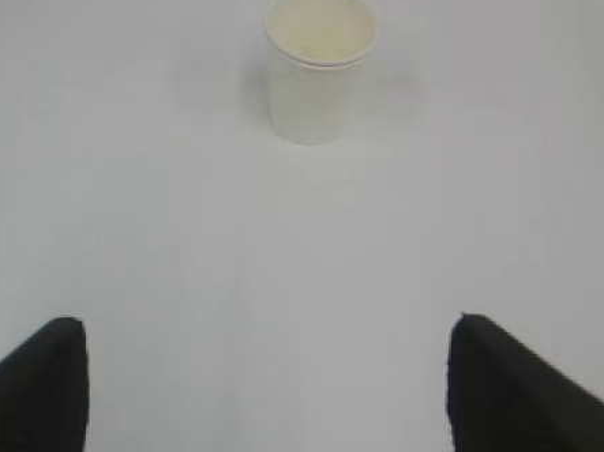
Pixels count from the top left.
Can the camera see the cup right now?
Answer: yes
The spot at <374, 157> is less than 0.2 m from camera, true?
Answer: no
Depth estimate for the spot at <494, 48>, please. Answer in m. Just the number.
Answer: 0.547
